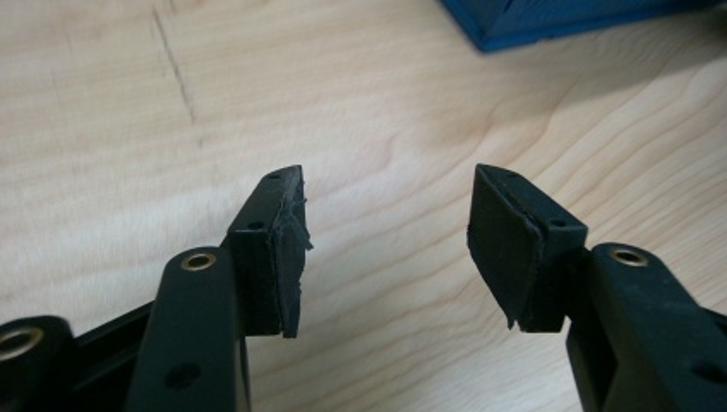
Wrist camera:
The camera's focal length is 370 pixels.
1. How far off is point (295, 177) from whoever took this picture (m)?
About 0.098 meters.
2. Is point (144, 103) set back farther from the camera than the blue rack at (551, 23)? Reply YES or NO.
NO.
3. farther from camera: point (237, 48) or point (174, 150)?
Point (237, 48).
4. Please give distance of point (174, 150) from the blue rack at (551, 23). I need it in m.
About 0.194 meters.
